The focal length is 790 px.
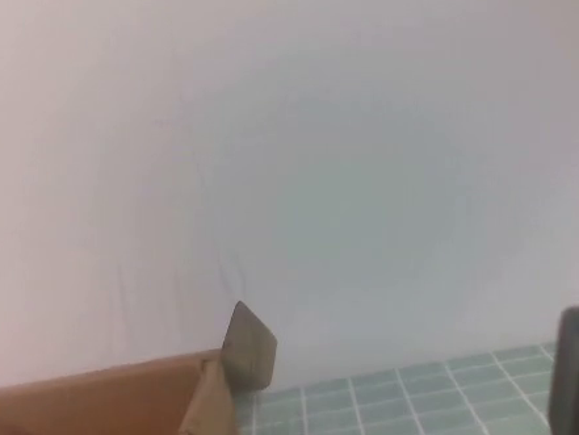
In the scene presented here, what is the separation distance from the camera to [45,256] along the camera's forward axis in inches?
29.93

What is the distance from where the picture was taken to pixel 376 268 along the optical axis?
2.527ft

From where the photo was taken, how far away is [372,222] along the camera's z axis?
756 mm

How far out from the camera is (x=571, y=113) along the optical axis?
727 mm

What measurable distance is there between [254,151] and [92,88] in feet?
0.497

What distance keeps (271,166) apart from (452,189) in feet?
0.565

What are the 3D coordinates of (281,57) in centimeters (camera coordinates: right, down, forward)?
(-0.7, -14.1, 70.3)

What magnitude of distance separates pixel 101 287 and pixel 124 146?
14.1cm

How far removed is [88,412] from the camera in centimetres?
56.3

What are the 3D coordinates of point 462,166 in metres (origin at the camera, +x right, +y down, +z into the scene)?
(0.162, -0.048, 0.740)

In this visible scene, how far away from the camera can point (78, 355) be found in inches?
31.12

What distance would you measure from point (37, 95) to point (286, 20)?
0.228m

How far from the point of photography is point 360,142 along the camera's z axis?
2.396 ft

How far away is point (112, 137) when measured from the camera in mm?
726

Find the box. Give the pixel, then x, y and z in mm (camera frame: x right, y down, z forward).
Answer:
(97, 430), at (-134, 149, 565)
